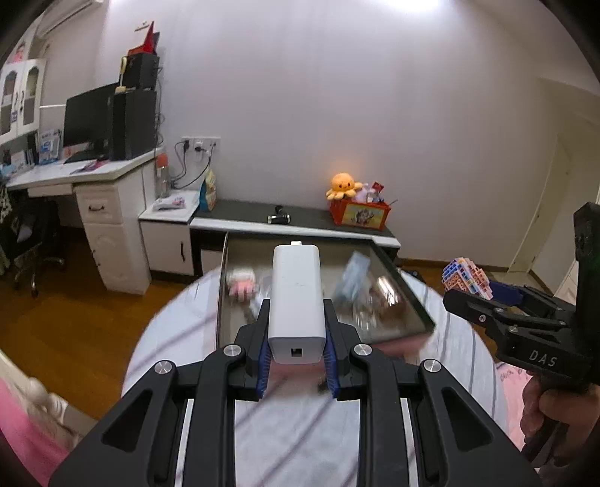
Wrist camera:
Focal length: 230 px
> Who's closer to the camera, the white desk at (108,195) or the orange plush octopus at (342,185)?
white desk
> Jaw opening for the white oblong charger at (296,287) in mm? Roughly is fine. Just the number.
22
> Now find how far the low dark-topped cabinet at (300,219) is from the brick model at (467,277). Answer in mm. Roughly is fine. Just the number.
1198
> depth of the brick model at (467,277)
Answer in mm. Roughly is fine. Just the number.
140
